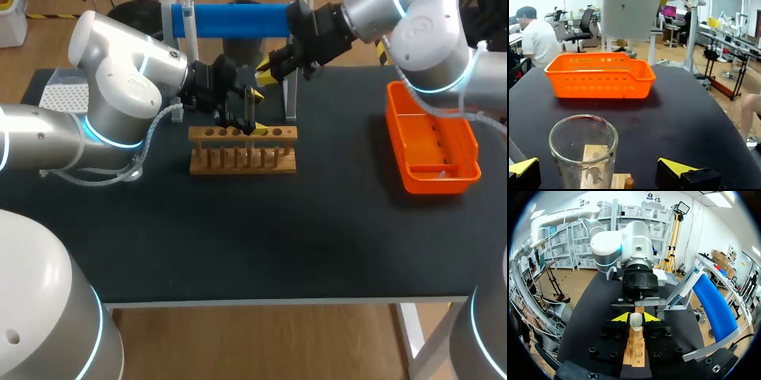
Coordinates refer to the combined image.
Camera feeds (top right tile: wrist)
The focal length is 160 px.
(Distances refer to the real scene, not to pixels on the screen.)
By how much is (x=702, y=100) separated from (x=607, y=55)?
33.8cm

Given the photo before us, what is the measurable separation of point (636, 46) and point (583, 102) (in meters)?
3.73

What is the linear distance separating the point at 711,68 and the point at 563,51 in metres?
3.08

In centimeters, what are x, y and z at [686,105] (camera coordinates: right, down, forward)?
(15.2, 2.9, 45.0)

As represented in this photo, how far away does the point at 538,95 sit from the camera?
1.391ft

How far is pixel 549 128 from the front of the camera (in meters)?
0.32

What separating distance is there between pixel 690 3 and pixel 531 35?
205.2cm

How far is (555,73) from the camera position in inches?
14.47

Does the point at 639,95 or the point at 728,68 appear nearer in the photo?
the point at 639,95

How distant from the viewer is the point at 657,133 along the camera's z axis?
13.55 inches

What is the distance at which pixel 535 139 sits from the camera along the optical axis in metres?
0.28

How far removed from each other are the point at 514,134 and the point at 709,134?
0.45 meters

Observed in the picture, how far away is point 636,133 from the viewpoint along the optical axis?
0.34 m

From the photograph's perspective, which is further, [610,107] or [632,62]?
[632,62]

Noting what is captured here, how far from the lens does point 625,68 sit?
531 millimetres

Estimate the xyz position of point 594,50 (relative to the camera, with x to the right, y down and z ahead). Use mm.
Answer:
(-863, -980, 3384)

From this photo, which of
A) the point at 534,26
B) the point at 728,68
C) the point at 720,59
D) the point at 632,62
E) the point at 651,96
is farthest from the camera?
the point at 720,59

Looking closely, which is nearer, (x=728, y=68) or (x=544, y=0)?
(x=728, y=68)

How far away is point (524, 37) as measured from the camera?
128.4 cm

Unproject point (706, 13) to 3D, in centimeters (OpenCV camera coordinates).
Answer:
(277.2, -289.3, 494.2)

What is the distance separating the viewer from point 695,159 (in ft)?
0.95

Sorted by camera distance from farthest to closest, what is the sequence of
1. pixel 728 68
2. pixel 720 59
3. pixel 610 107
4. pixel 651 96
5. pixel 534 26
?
pixel 720 59
pixel 728 68
pixel 534 26
pixel 651 96
pixel 610 107

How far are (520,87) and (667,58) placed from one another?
322.5 cm
